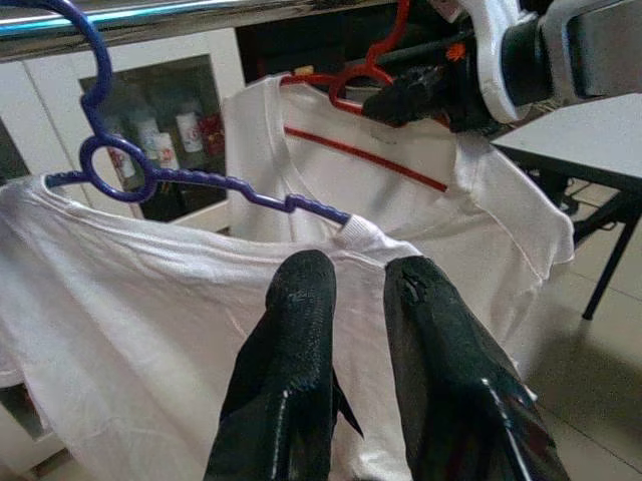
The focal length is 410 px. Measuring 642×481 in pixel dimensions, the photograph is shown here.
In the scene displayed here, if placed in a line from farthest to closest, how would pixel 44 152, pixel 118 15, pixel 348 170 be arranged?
pixel 44 152 → pixel 348 170 → pixel 118 15

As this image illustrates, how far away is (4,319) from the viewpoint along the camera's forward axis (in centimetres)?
27.9

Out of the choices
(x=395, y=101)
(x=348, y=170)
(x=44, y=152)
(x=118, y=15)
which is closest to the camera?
(x=118, y=15)

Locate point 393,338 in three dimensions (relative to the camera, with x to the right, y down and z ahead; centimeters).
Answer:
(1.4, 2.1, 8.6)

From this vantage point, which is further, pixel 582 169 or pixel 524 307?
pixel 582 169

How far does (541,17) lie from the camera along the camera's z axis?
231 mm

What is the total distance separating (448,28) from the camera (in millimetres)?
267

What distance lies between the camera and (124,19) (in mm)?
199

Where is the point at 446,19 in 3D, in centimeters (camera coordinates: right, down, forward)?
(7.6, -13.7, 25.3)

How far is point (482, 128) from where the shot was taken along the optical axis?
0.910ft

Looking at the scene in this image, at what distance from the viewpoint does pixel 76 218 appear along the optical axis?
0.25m

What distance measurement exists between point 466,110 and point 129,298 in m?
0.26

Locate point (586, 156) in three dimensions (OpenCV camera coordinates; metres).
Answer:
(0.323, -0.102, 0.501)

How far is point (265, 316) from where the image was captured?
0.246 ft

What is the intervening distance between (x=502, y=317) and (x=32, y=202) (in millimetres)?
339

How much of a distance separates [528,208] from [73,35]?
0.29 m

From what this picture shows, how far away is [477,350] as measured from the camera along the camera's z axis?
0.06 metres

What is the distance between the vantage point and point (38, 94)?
2.077ft

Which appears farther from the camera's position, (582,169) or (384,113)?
(582,169)

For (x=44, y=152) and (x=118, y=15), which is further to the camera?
(x=44, y=152)

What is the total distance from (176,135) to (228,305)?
0.70 meters

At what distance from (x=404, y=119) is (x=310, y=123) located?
129mm

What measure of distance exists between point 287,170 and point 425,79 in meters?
0.16
